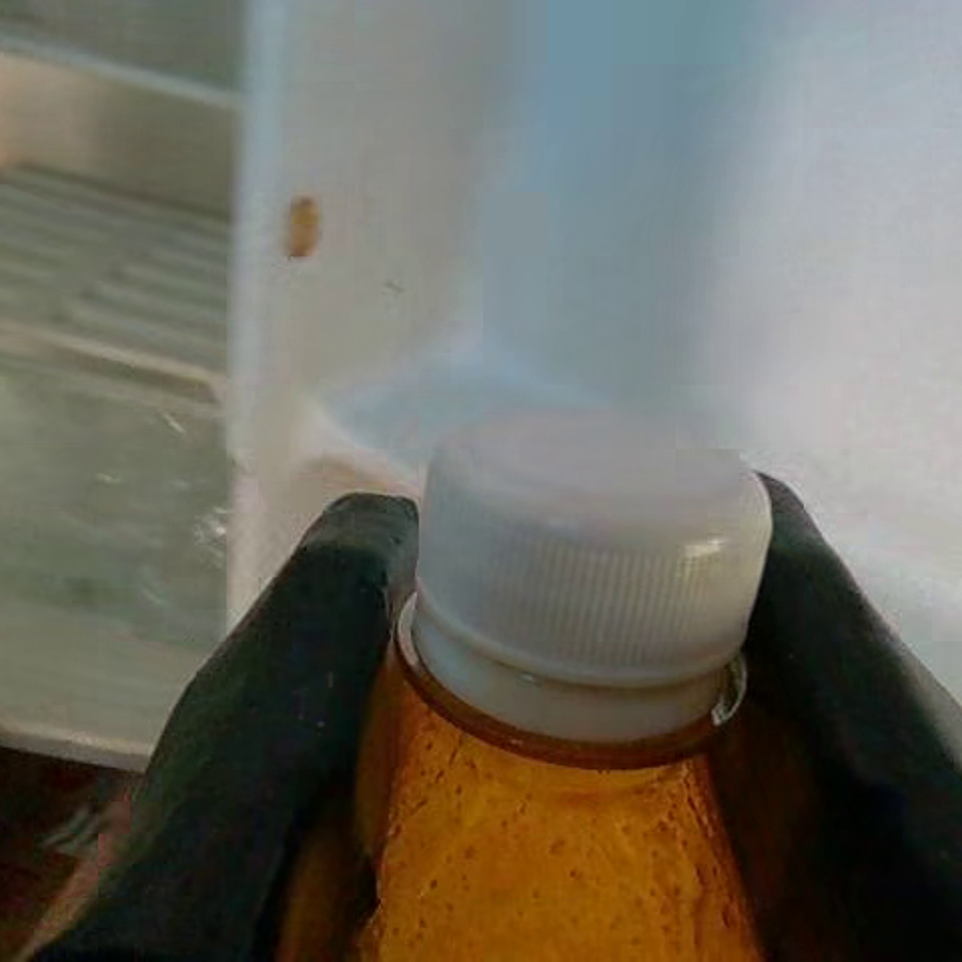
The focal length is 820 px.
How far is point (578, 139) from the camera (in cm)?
19.4
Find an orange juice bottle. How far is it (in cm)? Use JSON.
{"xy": [566, 672], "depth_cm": 6.1}
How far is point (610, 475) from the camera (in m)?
0.066
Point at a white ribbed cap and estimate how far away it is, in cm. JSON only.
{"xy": [596, 542], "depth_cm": 5.9}
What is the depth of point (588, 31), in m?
0.182
